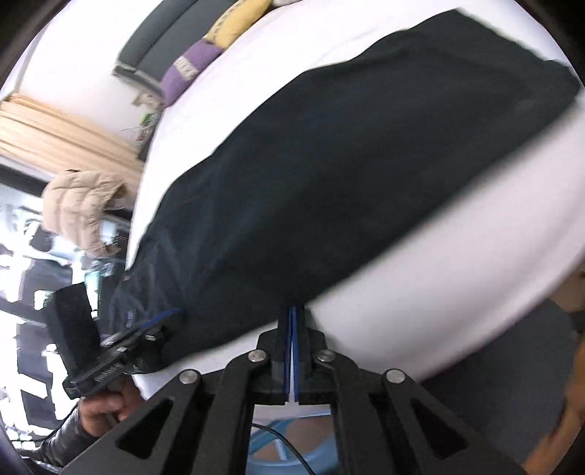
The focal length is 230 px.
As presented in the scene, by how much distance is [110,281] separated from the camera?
3.649 feet

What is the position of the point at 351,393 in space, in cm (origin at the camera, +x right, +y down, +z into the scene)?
(1.9, 4.9, 6.3)

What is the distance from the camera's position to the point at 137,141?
1.521 meters

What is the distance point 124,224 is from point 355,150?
1.566 meters

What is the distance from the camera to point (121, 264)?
1.200 m

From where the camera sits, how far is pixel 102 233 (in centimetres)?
98.2

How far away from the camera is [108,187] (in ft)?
3.260

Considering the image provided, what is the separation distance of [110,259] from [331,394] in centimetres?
155.9

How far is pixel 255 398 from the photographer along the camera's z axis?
0.071 m

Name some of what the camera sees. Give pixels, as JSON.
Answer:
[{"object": "blue stool", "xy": [289, 439]}, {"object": "beige jacket", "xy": [80, 212]}]

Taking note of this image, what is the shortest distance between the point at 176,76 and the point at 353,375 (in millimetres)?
1370

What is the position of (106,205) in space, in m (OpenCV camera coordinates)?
(-1.153, -0.277, 0.994)

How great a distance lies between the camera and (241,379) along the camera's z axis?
0.233 ft

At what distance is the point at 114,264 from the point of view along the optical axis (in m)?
1.142
